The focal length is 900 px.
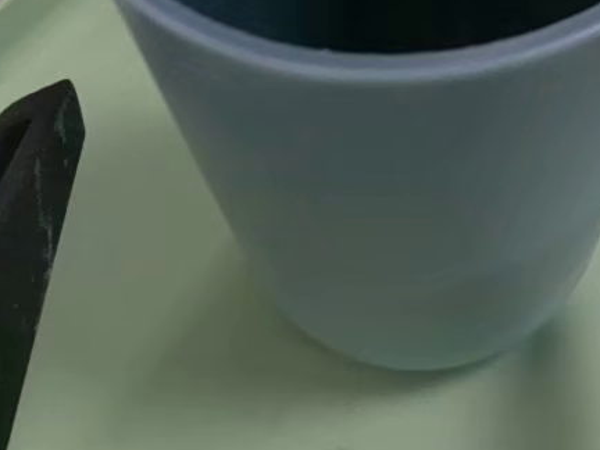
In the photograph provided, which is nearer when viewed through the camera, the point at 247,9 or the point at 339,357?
the point at 247,9

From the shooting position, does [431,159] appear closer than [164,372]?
Yes

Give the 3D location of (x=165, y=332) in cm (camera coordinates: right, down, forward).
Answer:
(-2.6, 2.1, 18.2)

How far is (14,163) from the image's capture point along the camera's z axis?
0.341 feet

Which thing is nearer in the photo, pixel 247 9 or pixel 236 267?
pixel 247 9

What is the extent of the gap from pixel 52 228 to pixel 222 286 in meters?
0.08

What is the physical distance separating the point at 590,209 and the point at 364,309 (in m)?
0.04

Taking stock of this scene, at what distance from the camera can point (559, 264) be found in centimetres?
13.6

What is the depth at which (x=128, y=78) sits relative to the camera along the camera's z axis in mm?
212

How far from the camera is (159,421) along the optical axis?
17.5cm

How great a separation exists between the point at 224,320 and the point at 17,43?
91 millimetres

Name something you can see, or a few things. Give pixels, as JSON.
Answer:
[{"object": "cup", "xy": [414, 56]}]

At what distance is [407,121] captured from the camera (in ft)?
0.27

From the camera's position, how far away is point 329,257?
0.12 m

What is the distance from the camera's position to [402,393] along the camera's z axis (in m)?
0.17

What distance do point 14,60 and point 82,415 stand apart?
3.58 inches

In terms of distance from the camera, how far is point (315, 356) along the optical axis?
0.18 m

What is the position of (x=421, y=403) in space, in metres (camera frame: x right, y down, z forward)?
(0.023, 0.033, 0.169)
